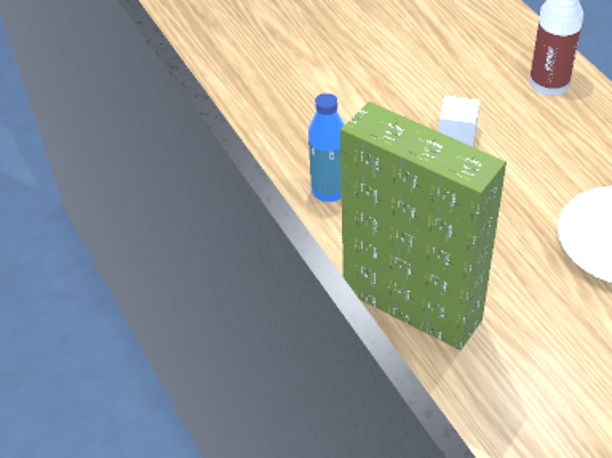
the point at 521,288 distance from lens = 1.36 meters
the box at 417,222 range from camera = 1.17 meters
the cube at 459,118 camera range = 1.51 meters
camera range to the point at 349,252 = 1.30 meters
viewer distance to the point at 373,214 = 1.21 meters
